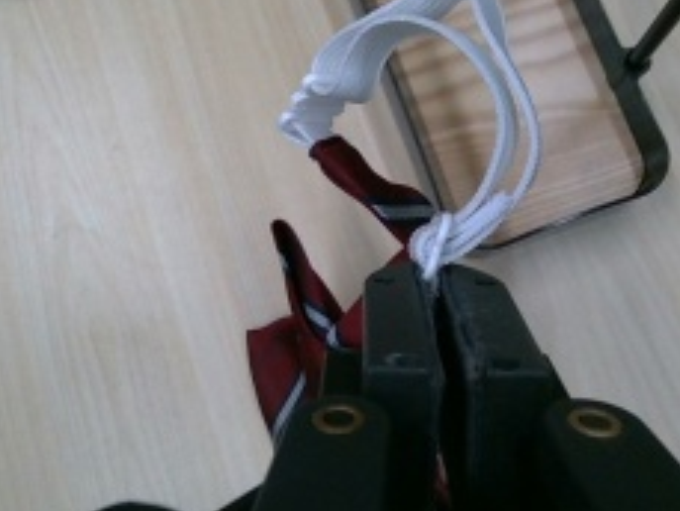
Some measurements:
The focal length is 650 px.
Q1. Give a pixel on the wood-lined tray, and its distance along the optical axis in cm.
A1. (547,90), 29 cm

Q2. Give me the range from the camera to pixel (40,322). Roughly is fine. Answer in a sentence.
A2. Relative to the camera, pixel (40,322) sits at a depth of 30 cm.

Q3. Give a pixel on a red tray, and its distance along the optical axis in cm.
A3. I can't answer that: there isn't a red tray in the photo.

